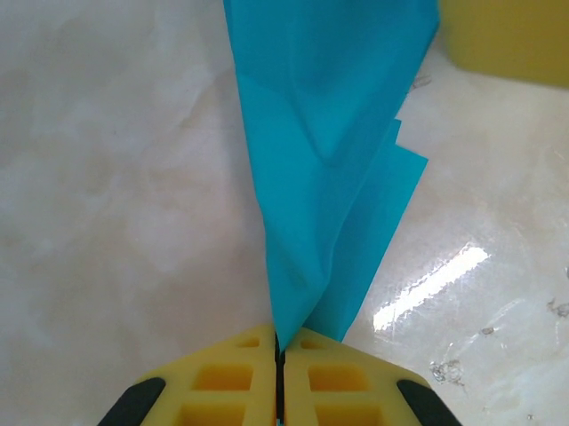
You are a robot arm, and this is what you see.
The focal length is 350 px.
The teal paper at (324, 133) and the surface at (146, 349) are 7.6 cm apart.
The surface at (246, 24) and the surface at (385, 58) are 3.7 cm apart.
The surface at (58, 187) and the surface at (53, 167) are 0.6 cm apart.
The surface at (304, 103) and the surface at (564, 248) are 8.1 cm apart.
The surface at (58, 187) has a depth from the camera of 9.3 cm.
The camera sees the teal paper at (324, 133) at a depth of 9.0 cm.
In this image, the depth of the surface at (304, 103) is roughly 8.9 cm.
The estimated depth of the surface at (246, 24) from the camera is 9.0 cm.
